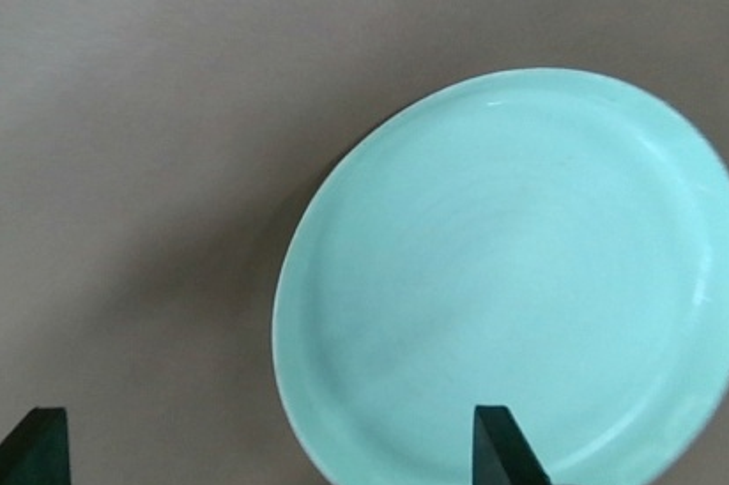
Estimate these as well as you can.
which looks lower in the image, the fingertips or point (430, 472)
point (430, 472)
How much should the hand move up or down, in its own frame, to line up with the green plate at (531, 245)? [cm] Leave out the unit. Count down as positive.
-2.5
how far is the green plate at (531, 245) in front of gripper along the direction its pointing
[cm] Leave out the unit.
8.8
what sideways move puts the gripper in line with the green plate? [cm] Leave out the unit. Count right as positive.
+8.9
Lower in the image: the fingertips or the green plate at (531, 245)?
the fingertips
